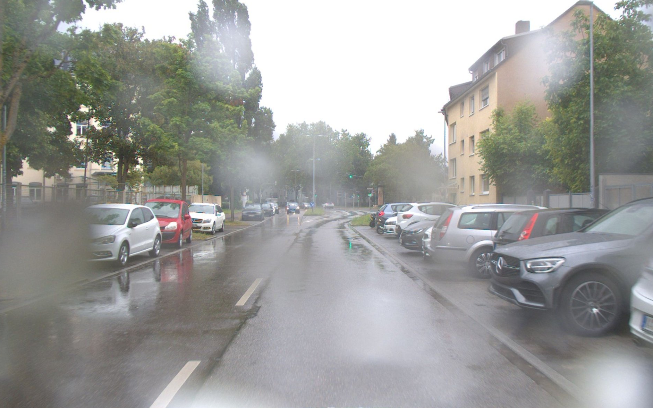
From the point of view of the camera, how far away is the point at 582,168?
2312 cm

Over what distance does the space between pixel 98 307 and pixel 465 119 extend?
32.4 metres

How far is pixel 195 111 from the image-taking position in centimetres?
2364

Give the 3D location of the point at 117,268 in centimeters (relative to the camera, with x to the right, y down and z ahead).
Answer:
(-497, 146, 1335)

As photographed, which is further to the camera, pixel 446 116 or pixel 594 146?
pixel 446 116

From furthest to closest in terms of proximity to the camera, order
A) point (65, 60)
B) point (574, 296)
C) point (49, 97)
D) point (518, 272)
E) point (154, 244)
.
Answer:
point (154, 244)
point (49, 97)
point (65, 60)
point (518, 272)
point (574, 296)

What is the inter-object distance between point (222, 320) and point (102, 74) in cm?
861

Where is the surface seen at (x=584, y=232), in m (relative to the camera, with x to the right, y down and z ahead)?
(3.51, 0.37, 7.61)

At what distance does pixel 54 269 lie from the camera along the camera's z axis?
11.1 meters

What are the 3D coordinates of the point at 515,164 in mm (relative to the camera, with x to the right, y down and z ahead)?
(10087, -2011, 29922)

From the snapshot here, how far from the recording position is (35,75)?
11.0m

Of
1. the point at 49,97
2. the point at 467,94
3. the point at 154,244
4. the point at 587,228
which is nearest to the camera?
the point at 587,228

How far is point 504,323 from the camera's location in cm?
726

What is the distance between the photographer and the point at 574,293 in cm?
595

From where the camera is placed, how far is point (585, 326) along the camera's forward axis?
649 centimetres

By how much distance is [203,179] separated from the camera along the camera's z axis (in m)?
47.2

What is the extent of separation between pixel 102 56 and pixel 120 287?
5.20 meters

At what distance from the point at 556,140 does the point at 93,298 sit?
19710mm

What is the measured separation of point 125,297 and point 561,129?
1844 centimetres

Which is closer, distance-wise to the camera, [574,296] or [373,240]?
[574,296]

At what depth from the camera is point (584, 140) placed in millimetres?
21489

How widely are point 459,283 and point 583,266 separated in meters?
4.47
